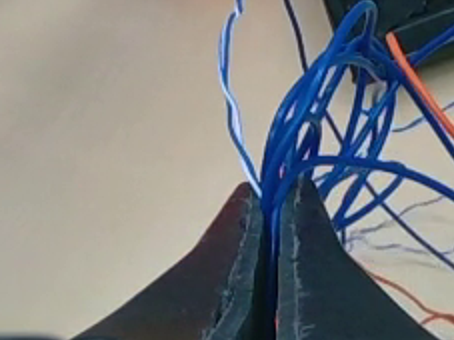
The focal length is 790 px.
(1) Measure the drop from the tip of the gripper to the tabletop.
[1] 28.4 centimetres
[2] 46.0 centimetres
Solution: [1] 28.4 centimetres
